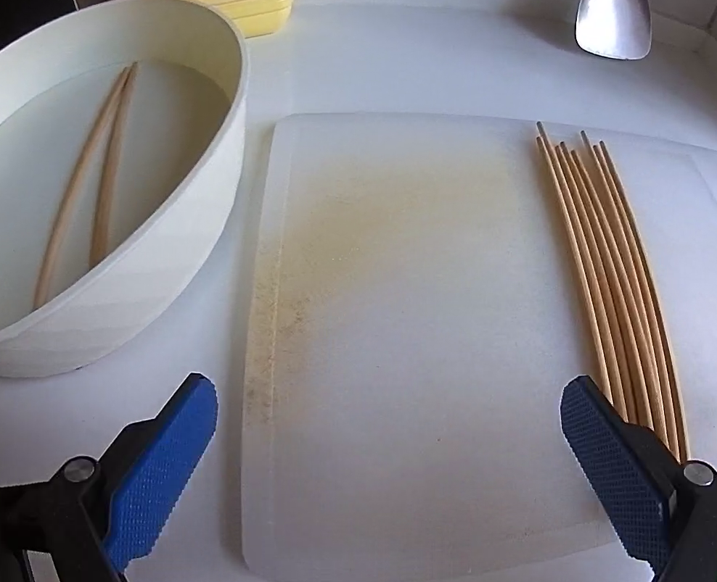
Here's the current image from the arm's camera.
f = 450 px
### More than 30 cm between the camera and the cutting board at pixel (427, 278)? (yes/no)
No

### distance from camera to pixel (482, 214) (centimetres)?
Around 24.7 cm

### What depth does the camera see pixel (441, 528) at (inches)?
Around 6.7 in

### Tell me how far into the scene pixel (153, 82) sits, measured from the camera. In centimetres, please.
Around 28.4 cm

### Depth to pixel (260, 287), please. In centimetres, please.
Around 22.3 cm

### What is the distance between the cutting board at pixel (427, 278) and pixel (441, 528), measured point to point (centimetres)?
Around 12.3 cm

